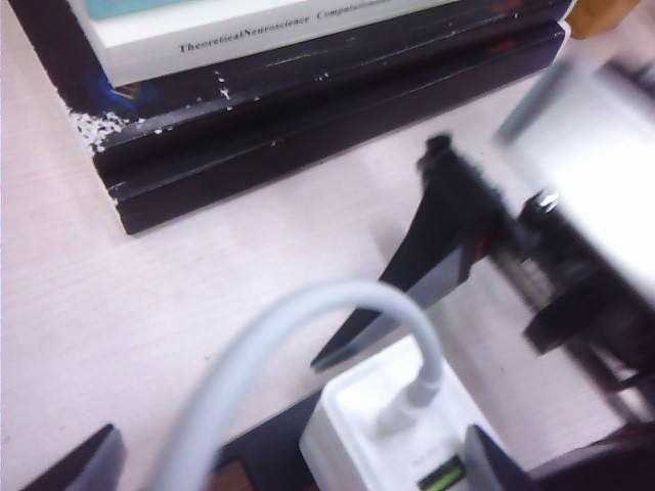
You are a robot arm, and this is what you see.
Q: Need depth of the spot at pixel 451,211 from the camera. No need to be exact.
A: 16cm
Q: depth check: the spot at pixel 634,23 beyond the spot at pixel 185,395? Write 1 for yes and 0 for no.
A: 1
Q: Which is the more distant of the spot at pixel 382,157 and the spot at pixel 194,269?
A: The spot at pixel 382,157
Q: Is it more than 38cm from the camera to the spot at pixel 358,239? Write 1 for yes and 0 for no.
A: 0
